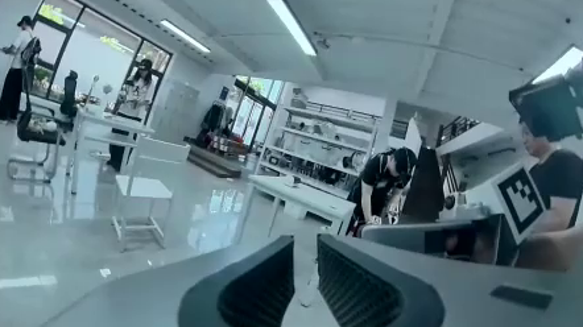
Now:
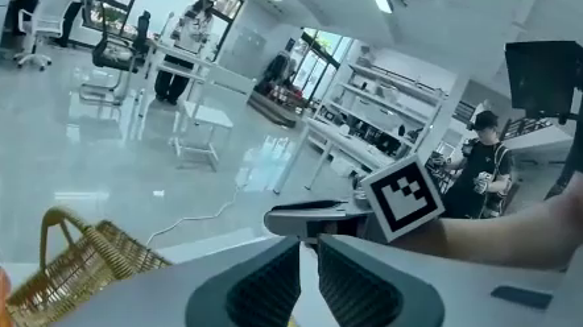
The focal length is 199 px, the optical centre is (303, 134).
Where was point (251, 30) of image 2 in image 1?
[182, 83]
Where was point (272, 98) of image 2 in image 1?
[212, 149]
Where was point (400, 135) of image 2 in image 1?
[344, 166]
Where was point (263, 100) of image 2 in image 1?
[203, 154]
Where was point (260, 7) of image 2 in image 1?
[190, 58]
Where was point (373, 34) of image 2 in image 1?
[303, 76]
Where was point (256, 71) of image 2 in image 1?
[193, 124]
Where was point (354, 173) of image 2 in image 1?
[310, 214]
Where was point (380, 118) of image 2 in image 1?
[323, 154]
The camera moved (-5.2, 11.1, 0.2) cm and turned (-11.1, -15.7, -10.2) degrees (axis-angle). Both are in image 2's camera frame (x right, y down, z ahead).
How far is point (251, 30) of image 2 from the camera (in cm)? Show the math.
Match in image 1: (182, 83)
Lens distortion: too large to triangulate
Depth ≈ 458.7 cm
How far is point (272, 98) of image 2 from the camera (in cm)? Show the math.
Match in image 1: (212, 149)
Lens distortion: small
Corrected for the turn = (212, 149) rotated by (11.1, 15.7, 10.2) degrees = (273, 100)
Shift in y = 100 - 98 = 2 px, too small to triangulate
Depth ≈ 503.9 cm
